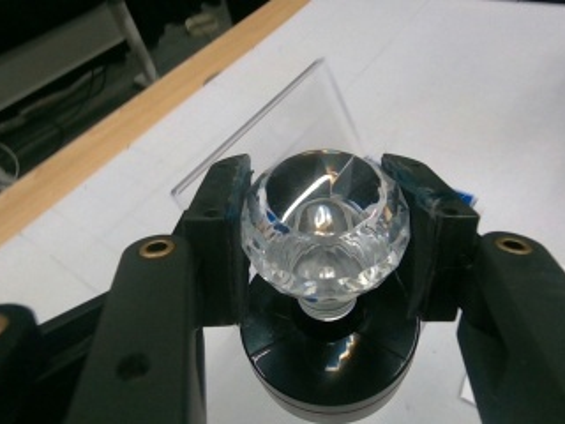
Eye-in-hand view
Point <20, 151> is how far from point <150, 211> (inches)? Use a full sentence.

Measured point to point, point <150, 211> and point <20, 151> are 62 inches apart.

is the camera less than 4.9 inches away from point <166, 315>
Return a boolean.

true

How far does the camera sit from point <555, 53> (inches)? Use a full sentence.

Point <555, 53> is at a depth of 14 inches.

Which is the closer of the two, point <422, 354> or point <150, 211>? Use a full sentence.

Point <422, 354> and point <150, 211> differ in depth, and the closer of them is point <422, 354>.

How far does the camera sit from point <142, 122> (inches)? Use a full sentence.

Seen from the camera, point <142, 122> lies at a depth of 17 inches.

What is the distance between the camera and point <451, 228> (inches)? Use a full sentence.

In camera coordinates, point <451, 228> has a depth of 3 inches.

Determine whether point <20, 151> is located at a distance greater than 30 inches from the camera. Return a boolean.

true

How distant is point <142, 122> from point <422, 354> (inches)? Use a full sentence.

Measured in 3D, the distance from point <422, 354> to point <142, 122> is 15 inches.

